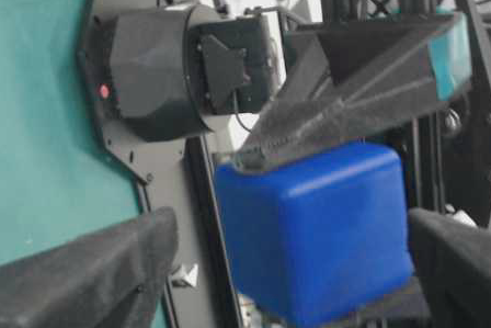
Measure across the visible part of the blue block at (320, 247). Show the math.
True span ≈ 4.1 cm
Opposite edges: (305, 161), (333, 320)
Span in the image = sqrt((333 - 305)^2 + (320 - 161)^2) = 161 px
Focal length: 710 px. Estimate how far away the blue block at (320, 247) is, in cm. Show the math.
Distance = focal length * true span / span in the image = 710 * 4.1 / 161 = 18.1 cm
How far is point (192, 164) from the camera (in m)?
0.72
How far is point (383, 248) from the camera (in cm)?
18.8
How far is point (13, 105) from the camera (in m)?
0.49
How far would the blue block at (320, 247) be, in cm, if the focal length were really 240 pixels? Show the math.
Distance = focal length * true span / span in the image = 240 * 4.1 / 161 = 6.1 cm
